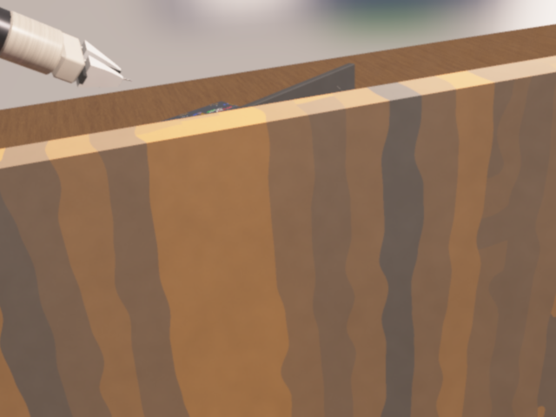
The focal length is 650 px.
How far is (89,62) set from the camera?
94.3cm

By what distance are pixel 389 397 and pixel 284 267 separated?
0.102 m

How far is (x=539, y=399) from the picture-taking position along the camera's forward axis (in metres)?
0.362

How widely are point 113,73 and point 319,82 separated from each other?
429 mm

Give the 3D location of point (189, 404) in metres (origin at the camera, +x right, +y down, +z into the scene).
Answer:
(-0.039, 0.087, 0.286)

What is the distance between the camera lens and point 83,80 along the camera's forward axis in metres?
0.937

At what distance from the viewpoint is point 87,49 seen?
96.0 centimetres

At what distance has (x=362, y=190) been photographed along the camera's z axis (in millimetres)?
267

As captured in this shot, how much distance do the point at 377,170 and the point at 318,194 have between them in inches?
1.04

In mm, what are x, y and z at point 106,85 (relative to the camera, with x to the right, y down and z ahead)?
(-264, -189, 988)

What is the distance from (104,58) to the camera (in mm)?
985

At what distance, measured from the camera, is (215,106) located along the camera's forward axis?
102.2 centimetres

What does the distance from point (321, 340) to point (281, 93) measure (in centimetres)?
37.9

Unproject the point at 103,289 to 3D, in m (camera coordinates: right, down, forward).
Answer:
(-0.067, 0.031, 0.249)

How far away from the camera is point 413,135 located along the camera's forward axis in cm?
26.3

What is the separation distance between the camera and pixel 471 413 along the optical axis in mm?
349

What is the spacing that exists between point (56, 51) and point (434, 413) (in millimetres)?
764
